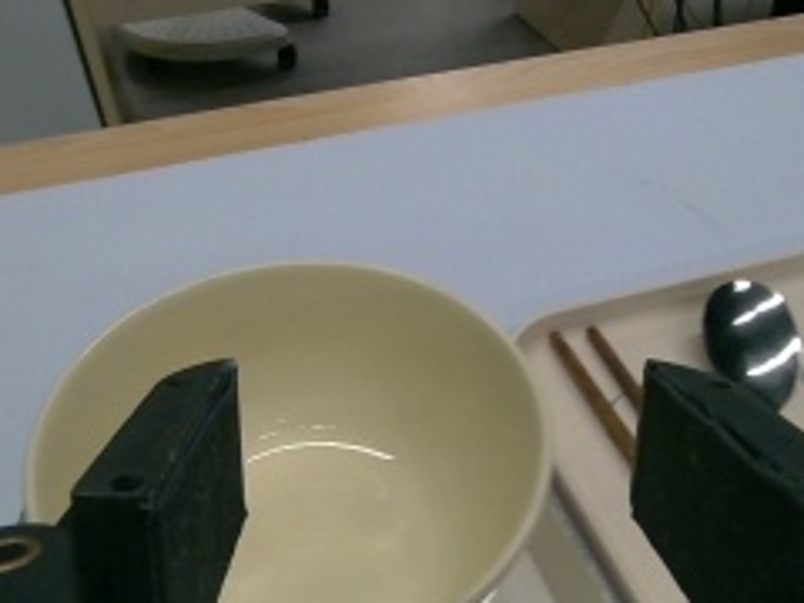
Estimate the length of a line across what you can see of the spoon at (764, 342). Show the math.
Real size ≈ 3.6 cm
Endpoints: (707, 306), (797, 363)
Apparent size = √((797 − 707)² + (363 − 306)²) = 107 px
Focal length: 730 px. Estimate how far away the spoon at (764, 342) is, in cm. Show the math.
Distance = focal length × real size / apparent size = 730 × 3.6 / 107 = 24.6 cm
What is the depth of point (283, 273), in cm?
20.8
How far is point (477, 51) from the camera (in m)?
1.770
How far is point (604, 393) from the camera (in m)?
0.254
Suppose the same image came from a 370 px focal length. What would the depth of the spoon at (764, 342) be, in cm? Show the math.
Distance = focal length × real size / apparent size = 370 × 3.6 / 107 = 12.4 cm
